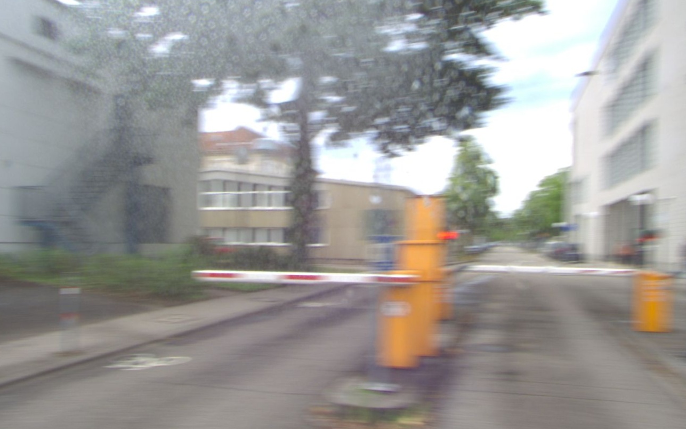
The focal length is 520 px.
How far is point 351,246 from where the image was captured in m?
35.7

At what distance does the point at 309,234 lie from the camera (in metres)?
17.5

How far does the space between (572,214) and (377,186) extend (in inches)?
1645

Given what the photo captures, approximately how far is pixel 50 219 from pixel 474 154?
41156 mm

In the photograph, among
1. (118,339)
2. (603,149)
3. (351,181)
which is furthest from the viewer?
(603,149)

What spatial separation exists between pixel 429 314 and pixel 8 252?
14048 millimetres

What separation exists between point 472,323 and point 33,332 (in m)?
7.25

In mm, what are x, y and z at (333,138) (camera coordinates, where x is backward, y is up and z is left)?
(-24060, 3323, 430)

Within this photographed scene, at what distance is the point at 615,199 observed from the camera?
41.7 meters

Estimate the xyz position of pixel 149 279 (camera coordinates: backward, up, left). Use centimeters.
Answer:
(-1126, -136, 421)

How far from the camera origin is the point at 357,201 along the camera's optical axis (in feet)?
117

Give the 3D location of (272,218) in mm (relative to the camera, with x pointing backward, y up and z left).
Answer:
(-37556, -275, 5118)

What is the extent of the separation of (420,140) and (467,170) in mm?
25840

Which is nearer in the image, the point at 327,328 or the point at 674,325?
the point at 327,328

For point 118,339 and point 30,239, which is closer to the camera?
point 118,339

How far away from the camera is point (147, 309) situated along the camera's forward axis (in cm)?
1023

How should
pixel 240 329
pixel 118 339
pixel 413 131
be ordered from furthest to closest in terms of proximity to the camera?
pixel 413 131 > pixel 240 329 > pixel 118 339

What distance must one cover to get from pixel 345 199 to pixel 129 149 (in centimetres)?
1823

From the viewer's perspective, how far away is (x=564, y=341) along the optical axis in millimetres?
7970

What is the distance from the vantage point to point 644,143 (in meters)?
35.3

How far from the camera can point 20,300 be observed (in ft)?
31.3

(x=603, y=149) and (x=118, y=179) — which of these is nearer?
(x=118, y=179)

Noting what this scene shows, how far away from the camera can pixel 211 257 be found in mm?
17050
